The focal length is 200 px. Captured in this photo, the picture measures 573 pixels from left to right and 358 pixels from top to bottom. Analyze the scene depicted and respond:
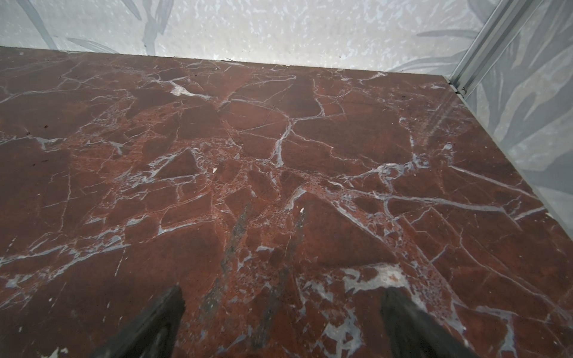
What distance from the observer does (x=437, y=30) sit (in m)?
0.343

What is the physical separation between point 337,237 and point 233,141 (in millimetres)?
156

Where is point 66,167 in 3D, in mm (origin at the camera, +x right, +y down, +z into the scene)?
(-228, -13, 216)

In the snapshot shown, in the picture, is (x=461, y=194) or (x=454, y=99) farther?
(x=454, y=99)

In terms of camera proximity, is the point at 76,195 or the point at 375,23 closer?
the point at 76,195

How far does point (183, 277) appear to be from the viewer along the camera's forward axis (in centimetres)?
15.6

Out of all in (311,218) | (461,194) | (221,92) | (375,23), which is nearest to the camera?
(311,218)

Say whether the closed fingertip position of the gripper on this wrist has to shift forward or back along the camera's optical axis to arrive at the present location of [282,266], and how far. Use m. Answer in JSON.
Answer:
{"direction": "forward", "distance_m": 0.068}

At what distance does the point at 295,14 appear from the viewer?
0.343 metres

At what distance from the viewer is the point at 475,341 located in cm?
13.8

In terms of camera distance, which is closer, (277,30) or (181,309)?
(181,309)

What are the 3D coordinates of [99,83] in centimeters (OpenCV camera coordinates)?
(-27.8, -14.2, 31.3)

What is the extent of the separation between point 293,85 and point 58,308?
0.341 meters

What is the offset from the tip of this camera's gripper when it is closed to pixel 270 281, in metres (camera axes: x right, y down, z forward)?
(-0.005, 0.023, 0.062)

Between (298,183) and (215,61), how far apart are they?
0.944ft

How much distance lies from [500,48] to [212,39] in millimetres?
486

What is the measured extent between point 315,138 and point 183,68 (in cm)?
26.2

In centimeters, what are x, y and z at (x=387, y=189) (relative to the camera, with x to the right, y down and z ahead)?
(11.3, 0.9, 21.0)

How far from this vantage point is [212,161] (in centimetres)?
22.6

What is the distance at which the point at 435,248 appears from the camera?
0.175 meters

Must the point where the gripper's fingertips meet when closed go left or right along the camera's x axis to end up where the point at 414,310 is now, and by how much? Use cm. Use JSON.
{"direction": "right", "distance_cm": 5.1}

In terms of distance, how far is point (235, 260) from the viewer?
0.164 m

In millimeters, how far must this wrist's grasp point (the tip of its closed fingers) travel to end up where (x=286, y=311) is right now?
63

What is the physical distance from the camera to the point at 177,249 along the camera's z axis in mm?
168

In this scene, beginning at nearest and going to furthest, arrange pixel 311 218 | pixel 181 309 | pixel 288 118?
pixel 181 309
pixel 311 218
pixel 288 118

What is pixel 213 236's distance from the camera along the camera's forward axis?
17.6 cm

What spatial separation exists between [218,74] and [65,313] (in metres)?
0.323
